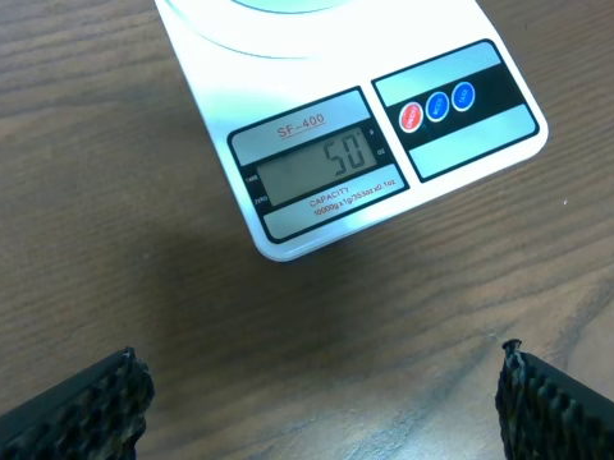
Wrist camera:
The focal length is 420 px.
How much distance lies between the surface at (95,138) and the scale at (450,128), point to point (cm)? approx. 17.6 cm
From the camera, how far is the scale at (450,128) (cm)? approx. 19.5 cm
Distance of the surface at (315,28) from the lens (cm)? approx. 19.4 cm
